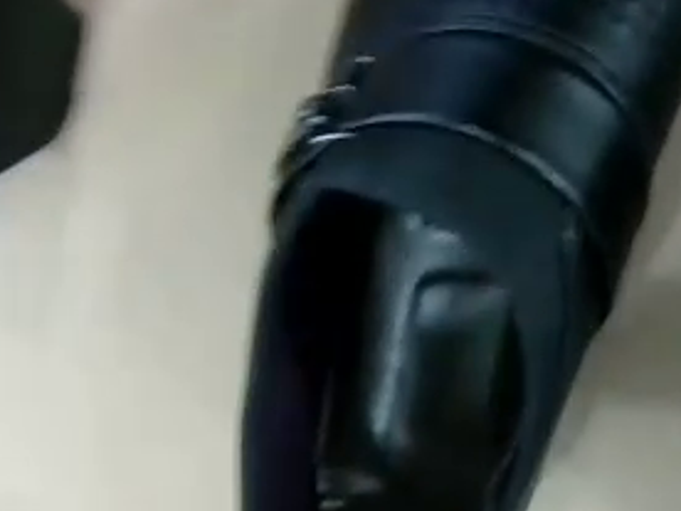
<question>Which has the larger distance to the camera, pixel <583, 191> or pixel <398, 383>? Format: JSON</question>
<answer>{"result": "pixel <398, 383>"}</answer>
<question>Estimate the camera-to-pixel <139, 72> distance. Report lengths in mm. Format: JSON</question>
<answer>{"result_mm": 281}</answer>
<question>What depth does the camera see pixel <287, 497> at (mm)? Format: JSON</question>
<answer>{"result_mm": 193}</answer>
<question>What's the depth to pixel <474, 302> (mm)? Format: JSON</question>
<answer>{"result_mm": 181}</answer>
